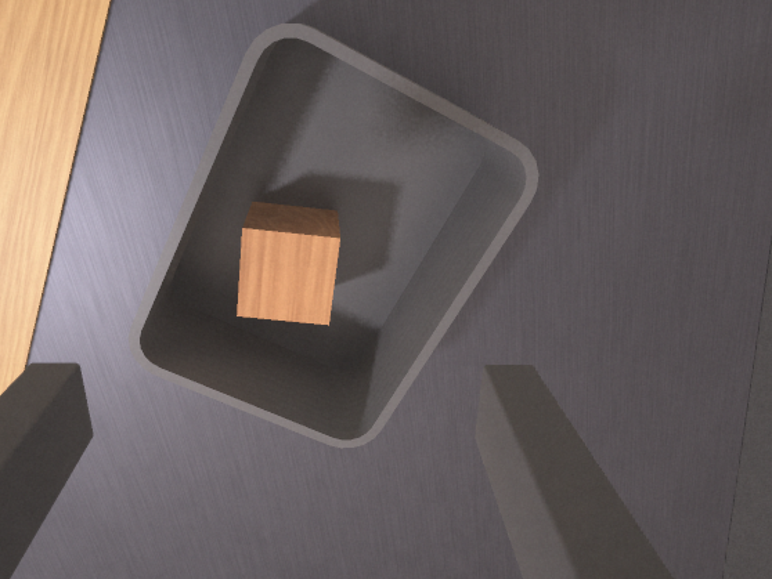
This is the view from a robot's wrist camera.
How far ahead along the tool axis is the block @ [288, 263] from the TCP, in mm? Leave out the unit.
83
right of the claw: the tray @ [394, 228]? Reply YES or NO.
YES
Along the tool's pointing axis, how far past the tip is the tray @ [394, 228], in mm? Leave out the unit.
115
